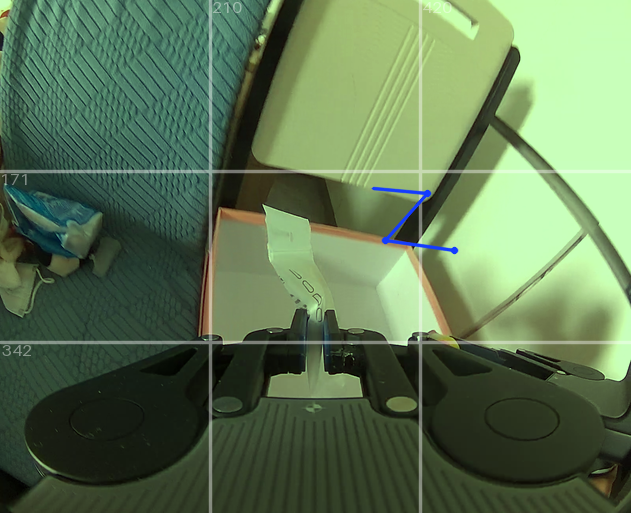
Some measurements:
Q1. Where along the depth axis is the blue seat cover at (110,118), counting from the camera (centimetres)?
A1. 26.2

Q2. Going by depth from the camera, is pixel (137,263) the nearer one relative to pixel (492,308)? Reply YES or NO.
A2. YES

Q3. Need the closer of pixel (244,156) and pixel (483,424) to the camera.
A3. pixel (483,424)

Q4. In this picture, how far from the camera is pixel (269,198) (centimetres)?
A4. 114.2

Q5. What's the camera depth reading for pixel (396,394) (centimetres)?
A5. 6.2

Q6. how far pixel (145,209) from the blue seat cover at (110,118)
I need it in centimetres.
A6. 13.9

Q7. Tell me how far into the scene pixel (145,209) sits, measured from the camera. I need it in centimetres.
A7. 35.8

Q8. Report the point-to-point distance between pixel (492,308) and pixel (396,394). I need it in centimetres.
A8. 47.8

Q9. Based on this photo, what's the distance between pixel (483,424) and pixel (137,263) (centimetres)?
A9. 44.6

